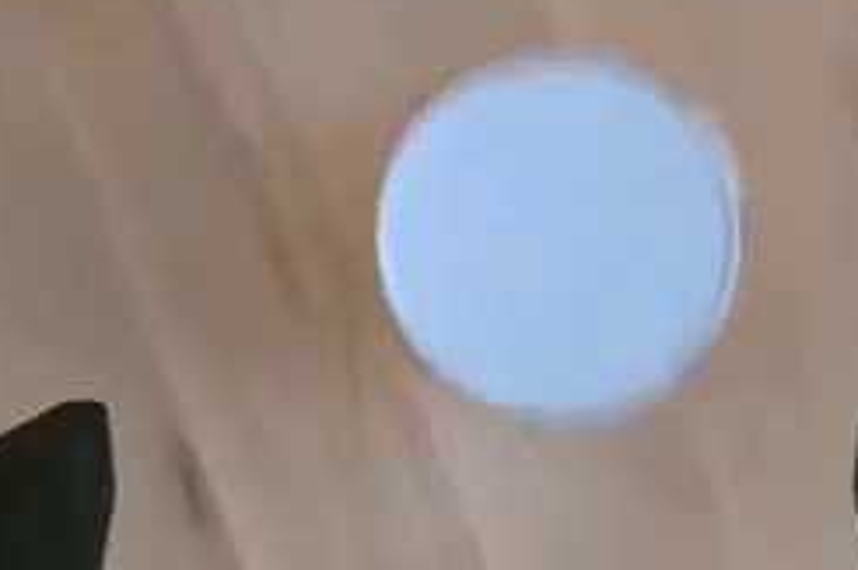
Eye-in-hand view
### How far away does the white cap at column 558, row 236 sit from the point where this was shot, in inches? No need to be exact. Reply in plain English.
Depth: 5 inches.

